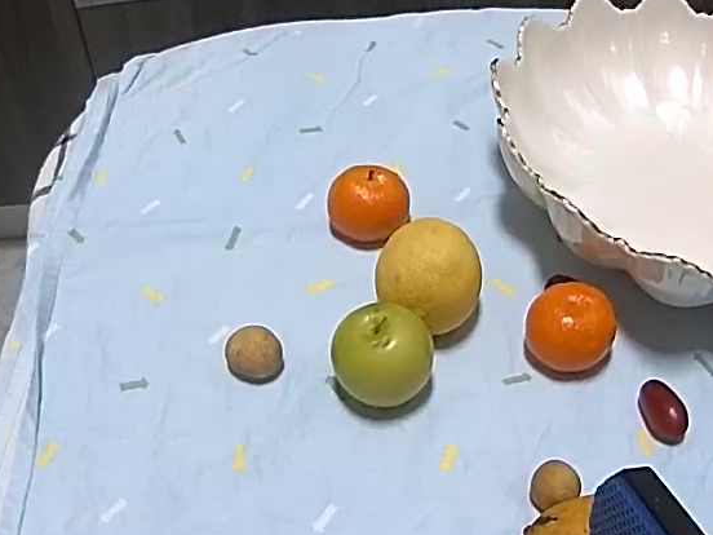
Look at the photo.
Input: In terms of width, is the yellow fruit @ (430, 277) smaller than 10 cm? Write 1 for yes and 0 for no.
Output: 1
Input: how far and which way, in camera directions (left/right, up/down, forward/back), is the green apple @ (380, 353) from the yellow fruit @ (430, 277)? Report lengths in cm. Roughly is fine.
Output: 3 left; 3 down; 2 back
